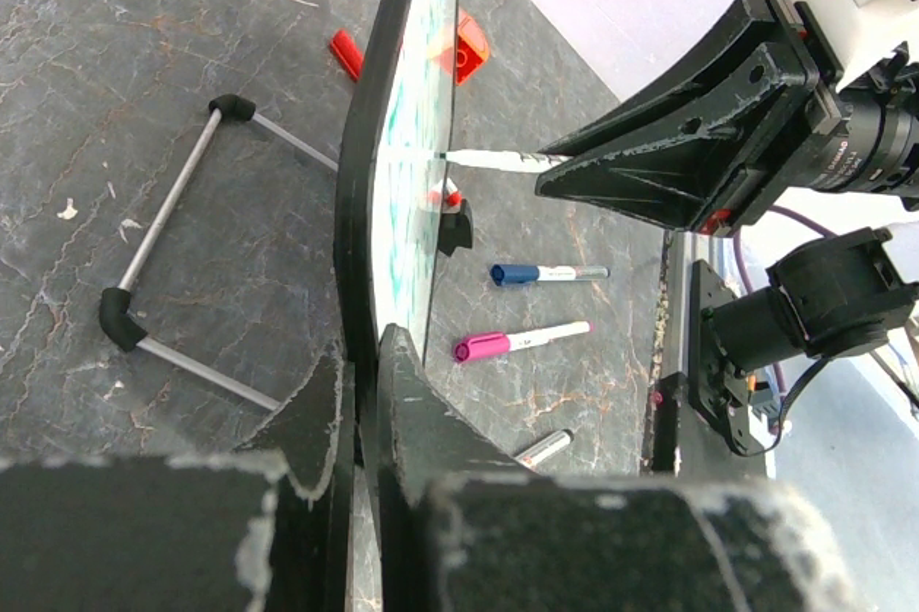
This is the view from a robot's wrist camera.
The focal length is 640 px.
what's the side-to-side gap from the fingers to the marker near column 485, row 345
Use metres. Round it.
0.06 m to the right
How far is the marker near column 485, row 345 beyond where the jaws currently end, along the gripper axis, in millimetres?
116 mm
